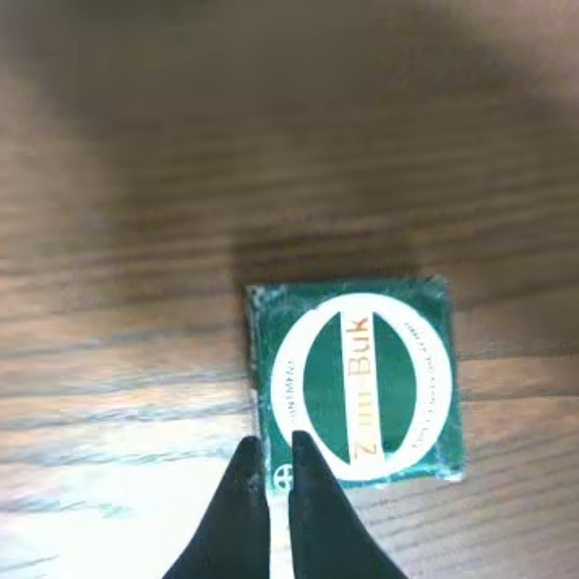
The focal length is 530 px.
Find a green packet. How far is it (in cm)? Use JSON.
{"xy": [352, 359], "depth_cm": 15.6}
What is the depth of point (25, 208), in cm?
17.2
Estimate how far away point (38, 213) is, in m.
0.173
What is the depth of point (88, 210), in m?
0.175
